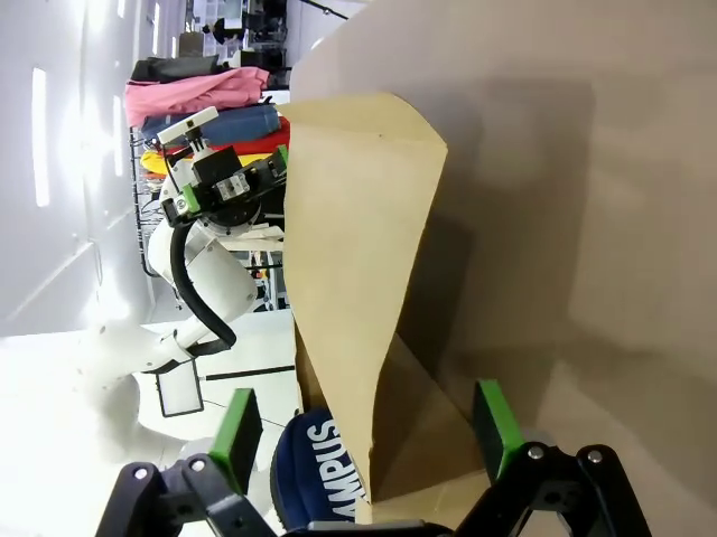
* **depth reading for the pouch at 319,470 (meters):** 0.36
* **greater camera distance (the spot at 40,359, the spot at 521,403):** spot at 40,359
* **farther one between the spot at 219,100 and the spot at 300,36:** spot at 300,36
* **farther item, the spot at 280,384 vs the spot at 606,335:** spot at 280,384
